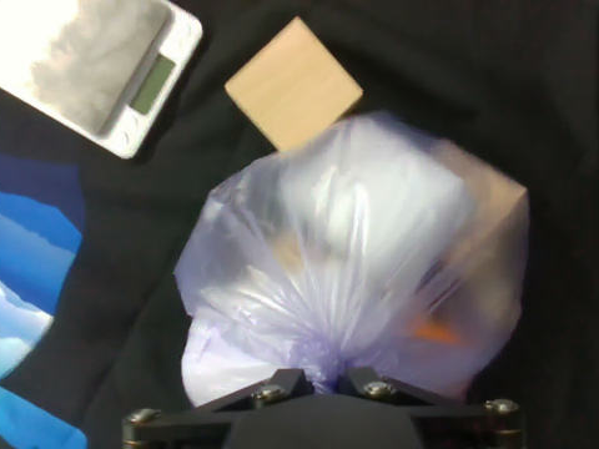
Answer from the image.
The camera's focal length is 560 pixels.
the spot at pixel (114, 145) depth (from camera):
39 centimetres
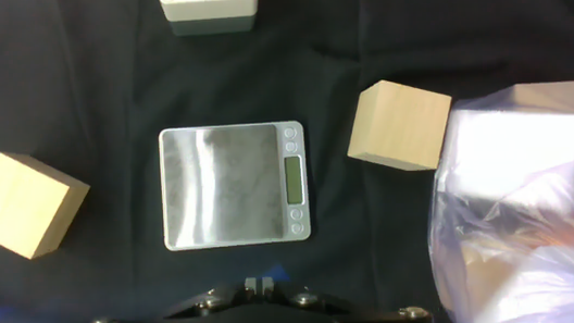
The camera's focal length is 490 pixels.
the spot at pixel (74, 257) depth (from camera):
41 centimetres
